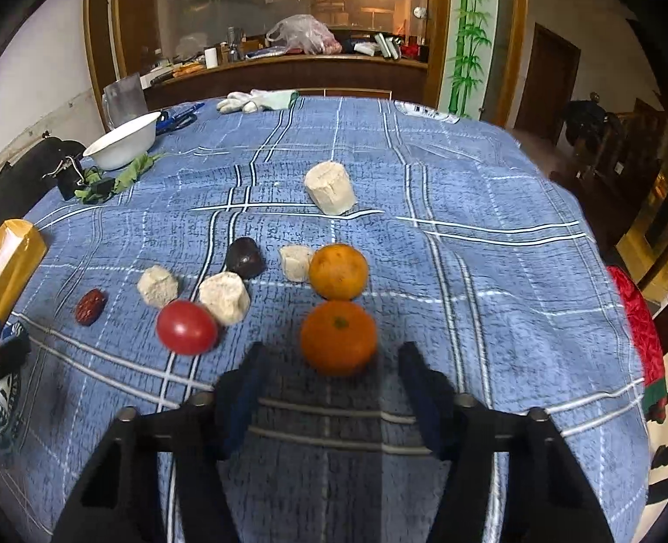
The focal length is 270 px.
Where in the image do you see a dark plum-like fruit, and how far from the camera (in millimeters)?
(245, 258), 151 millimeters

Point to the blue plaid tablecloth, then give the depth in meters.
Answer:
(487, 202), 0.215 meters

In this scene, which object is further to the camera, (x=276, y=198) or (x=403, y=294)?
(x=276, y=198)

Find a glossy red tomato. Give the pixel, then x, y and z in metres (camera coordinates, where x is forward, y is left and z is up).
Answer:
(186, 327), at (0.111, 0.069, -0.026)

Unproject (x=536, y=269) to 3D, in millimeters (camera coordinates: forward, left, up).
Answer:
(165, -157, 3)

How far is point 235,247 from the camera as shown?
15.5cm

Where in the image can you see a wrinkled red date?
(91,307)

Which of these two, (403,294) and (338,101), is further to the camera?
(338,101)

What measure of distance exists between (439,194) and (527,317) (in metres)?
0.138

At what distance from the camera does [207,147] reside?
0.300 metres

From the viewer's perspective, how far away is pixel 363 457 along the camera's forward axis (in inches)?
3.71

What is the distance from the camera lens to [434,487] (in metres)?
0.082

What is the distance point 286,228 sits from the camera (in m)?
0.185

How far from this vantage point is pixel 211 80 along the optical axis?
0.649 metres

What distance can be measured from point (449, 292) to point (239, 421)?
0.129 m

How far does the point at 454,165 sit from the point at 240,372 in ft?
0.860

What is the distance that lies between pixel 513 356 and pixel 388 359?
7.0 centimetres

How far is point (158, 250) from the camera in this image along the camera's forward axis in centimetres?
17.7

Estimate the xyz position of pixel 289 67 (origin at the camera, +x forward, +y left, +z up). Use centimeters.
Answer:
(62.0, 13.1, 60.9)

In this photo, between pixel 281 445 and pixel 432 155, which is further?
pixel 432 155

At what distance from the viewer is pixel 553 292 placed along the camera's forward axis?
0.148 meters
